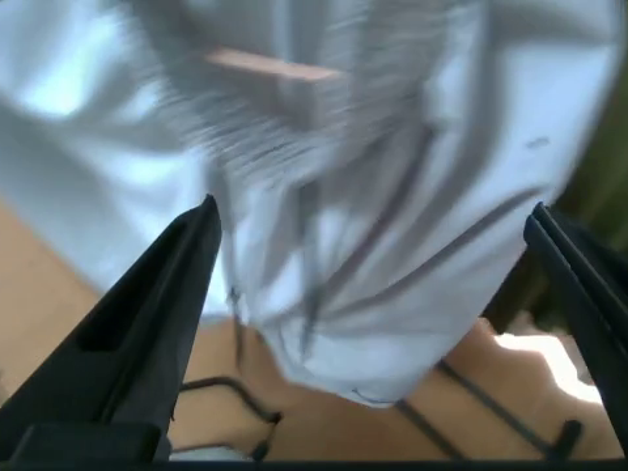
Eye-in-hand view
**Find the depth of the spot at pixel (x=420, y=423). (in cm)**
101.2 centimetres.

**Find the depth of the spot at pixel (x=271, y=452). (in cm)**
99.6 centimetres.

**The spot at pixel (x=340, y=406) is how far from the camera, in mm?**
1042 millimetres.

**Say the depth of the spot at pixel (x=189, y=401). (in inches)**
42.2 inches.

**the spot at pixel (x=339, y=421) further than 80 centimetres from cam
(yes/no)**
Yes.

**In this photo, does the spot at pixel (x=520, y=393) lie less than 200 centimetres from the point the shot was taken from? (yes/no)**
Yes.

